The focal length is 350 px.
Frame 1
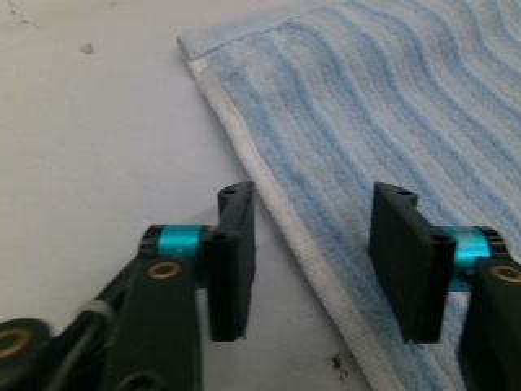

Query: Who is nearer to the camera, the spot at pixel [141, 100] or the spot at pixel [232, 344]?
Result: the spot at pixel [232, 344]
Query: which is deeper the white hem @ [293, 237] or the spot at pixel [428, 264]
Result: the white hem @ [293, 237]
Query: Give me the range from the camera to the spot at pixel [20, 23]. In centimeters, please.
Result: around 16.3 centimeters
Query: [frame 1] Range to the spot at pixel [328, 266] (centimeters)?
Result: around 10.8 centimeters
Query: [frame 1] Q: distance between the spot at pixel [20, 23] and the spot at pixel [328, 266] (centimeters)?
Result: around 17.1 centimeters
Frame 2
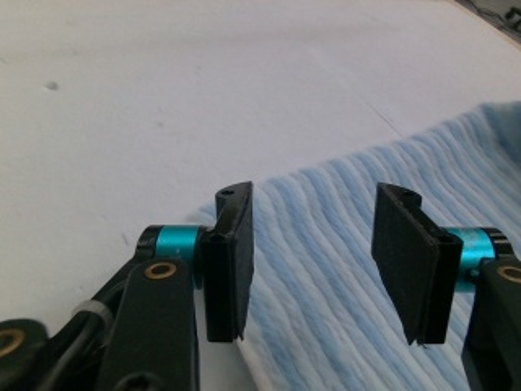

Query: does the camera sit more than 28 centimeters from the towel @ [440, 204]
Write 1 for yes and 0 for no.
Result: 0
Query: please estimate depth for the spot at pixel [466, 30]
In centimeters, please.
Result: around 42.8 centimeters
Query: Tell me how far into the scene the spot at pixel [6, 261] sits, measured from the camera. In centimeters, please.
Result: around 12.9 centimeters
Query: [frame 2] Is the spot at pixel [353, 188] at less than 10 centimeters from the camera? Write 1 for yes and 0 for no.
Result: 0
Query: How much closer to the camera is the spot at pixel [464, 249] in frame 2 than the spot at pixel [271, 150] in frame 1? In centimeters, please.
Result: 5.7 centimeters
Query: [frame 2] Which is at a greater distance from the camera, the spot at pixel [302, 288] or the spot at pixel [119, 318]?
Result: the spot at pixel [302, 288]
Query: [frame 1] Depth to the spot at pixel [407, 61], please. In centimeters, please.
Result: around 15.6 centimeters
